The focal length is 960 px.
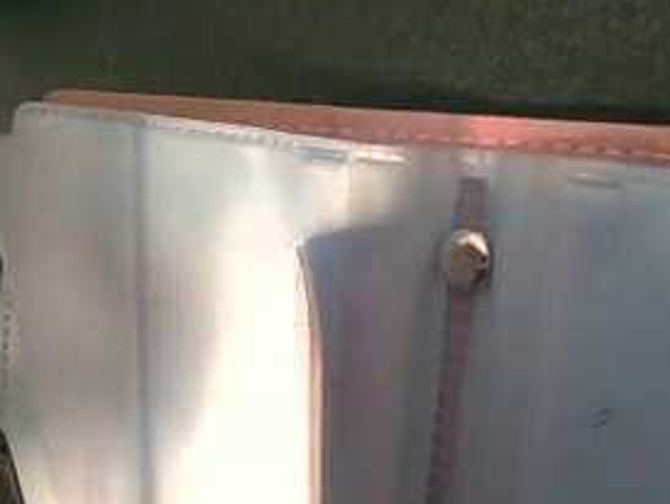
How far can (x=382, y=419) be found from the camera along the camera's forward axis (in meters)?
0.110

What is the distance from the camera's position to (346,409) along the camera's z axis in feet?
0.369

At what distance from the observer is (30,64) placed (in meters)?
0.170

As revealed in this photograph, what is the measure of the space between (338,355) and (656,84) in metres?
0.045

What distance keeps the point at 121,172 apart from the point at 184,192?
0.037ft

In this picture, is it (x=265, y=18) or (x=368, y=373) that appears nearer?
(x=368, y=373)

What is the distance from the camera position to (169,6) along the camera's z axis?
0.475 ft

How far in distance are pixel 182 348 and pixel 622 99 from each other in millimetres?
63

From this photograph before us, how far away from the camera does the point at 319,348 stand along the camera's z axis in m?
0.111

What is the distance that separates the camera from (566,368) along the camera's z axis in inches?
3.79

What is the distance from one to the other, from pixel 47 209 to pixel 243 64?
0.035 m

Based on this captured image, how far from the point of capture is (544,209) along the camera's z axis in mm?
97

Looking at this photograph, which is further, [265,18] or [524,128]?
[265,18]

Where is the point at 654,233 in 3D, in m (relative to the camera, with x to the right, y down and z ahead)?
(0.029, -0.002, 0.090)

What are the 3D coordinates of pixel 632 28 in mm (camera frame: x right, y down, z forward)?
(29, -22, 98)

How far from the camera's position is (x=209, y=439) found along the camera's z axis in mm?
126

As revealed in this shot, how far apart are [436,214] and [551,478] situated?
30 mm

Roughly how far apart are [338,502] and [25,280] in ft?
0.195

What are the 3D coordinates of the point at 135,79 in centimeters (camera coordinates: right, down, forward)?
(-3.1, -2.7, 15.1)

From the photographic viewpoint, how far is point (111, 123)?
0.424 feet

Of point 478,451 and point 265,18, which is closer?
point 478,451
